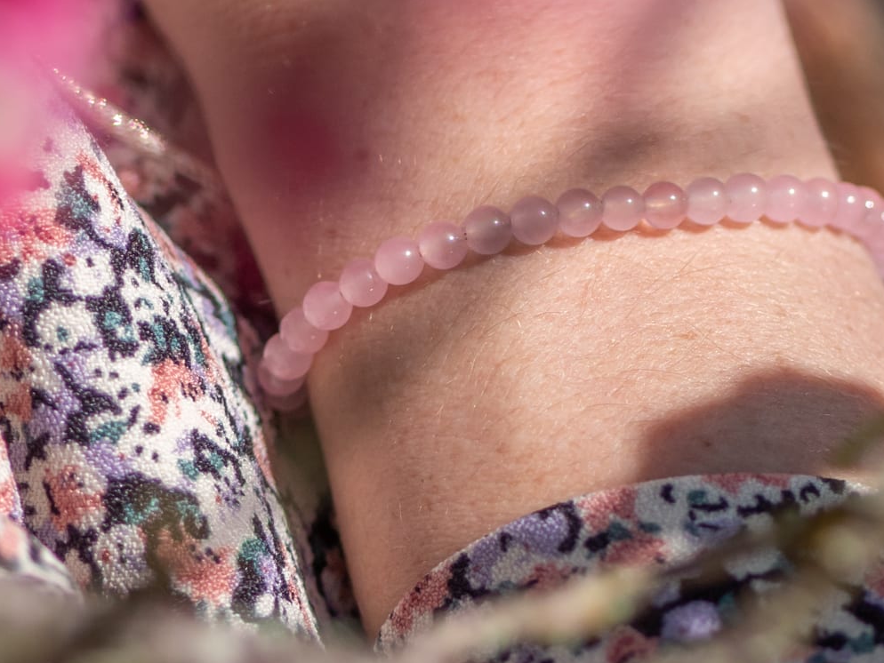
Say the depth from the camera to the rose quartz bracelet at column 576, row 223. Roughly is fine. 27 centimetres
